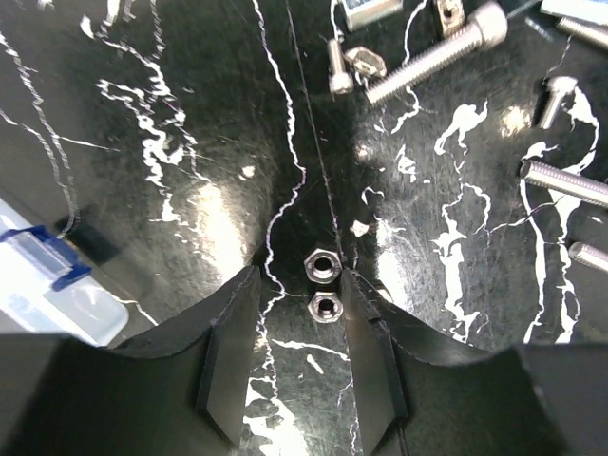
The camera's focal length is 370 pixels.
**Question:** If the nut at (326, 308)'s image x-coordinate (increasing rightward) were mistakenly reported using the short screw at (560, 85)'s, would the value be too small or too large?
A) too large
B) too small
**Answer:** A

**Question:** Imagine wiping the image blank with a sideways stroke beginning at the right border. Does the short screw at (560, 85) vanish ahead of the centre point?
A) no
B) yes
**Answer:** B

